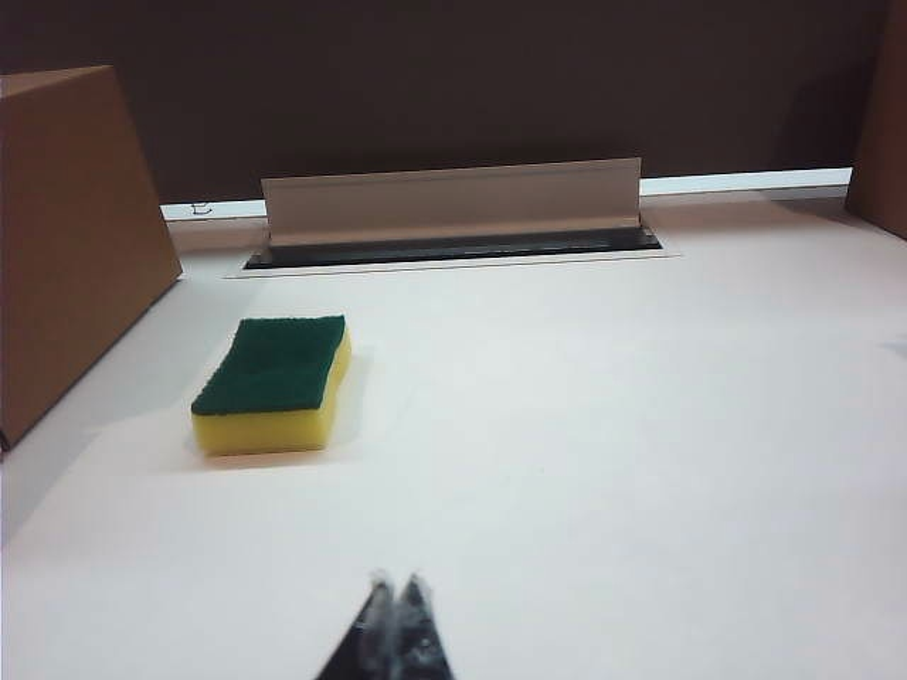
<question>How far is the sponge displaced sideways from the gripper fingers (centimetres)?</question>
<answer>Left: 9.9 cm</answer>
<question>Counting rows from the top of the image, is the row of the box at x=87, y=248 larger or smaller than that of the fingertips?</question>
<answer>Smaller</answer>
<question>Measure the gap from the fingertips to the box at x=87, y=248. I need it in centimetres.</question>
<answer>About 43.3 cm</answer>
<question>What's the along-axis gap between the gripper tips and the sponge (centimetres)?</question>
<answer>About 21.4 cm</answer>
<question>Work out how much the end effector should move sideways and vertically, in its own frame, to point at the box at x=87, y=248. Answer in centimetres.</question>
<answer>Left: 25.2 cm; down: 9.6 cm</answer>
